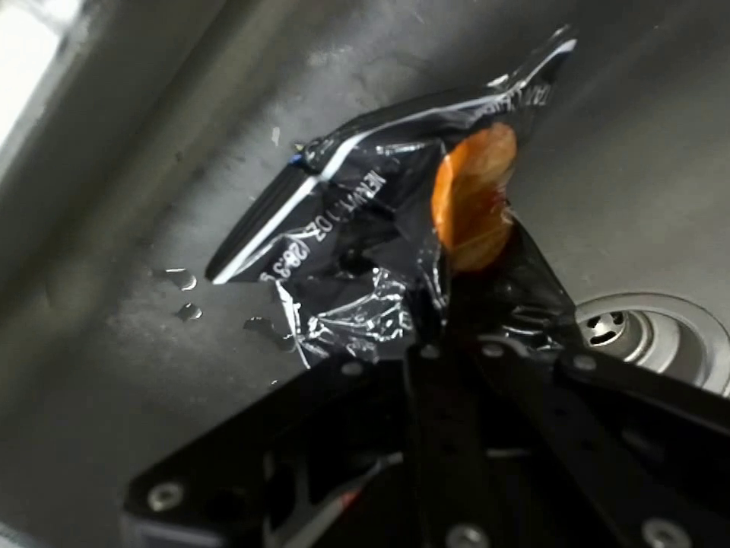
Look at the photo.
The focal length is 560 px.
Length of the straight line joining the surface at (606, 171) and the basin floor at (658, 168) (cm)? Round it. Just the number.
2
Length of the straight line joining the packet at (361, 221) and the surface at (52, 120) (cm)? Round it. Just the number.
8
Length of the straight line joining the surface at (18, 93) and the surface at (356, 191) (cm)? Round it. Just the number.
8
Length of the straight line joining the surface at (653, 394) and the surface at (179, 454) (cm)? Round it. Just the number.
9
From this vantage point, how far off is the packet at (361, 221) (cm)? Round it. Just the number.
15
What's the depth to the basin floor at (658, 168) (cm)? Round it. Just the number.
25
